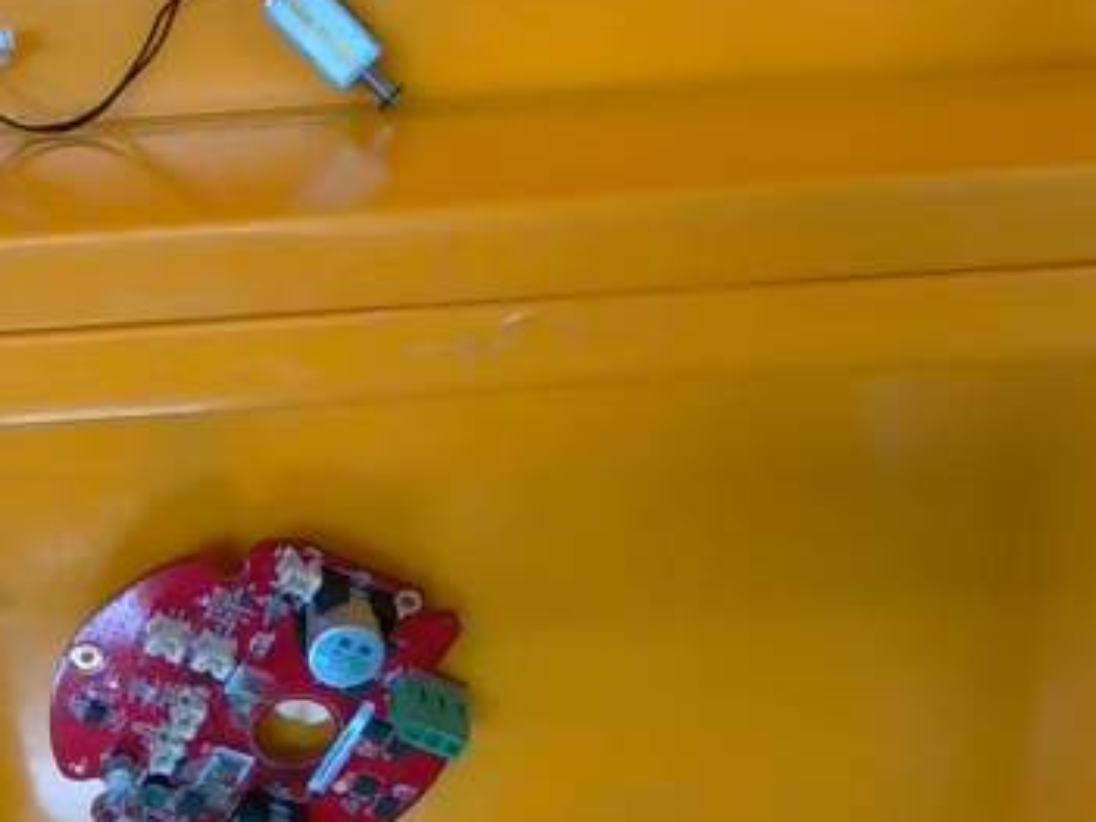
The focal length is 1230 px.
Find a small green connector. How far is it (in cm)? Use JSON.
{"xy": [423, 711], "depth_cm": 27.0}
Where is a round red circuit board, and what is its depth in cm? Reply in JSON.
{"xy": [304, 689], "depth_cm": 27.0}
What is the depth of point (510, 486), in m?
0.266
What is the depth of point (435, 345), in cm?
18.6
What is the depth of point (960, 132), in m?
0.198
